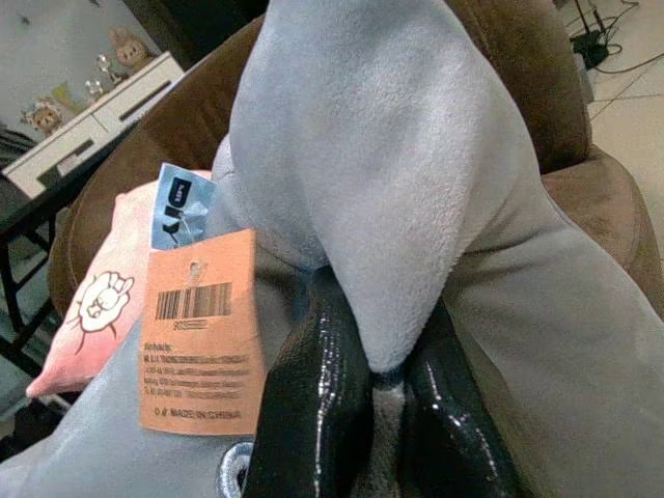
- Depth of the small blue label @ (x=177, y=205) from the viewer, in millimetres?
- 123 mm
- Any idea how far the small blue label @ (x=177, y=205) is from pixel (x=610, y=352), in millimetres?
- 123 mm
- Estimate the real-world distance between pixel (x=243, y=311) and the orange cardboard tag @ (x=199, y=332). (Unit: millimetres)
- 14 mm
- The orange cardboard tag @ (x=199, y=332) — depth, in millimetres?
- 103 mm
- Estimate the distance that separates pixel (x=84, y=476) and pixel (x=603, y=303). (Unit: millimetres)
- 146 mm
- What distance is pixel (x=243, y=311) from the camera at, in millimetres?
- 97 mm
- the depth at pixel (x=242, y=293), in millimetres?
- 98 mm
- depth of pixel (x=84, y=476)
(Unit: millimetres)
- 113 mm
